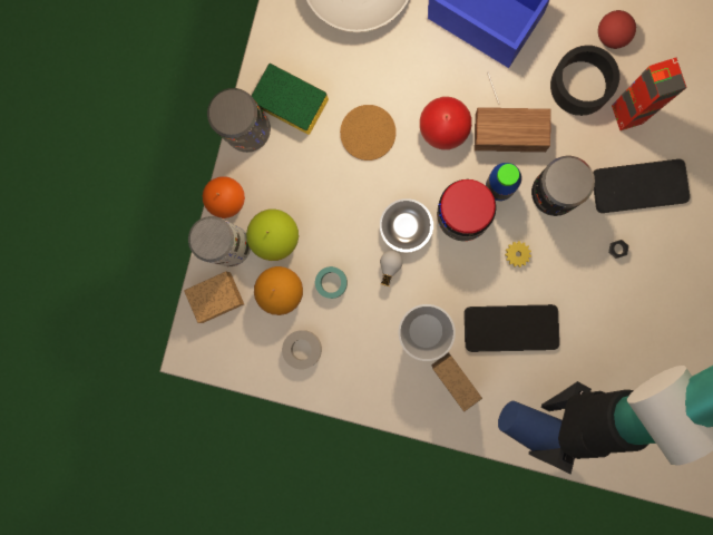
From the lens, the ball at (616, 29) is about 45.0 inches away.
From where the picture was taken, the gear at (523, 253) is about 46.3 inches away.
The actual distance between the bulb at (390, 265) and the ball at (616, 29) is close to 19.3 inches.
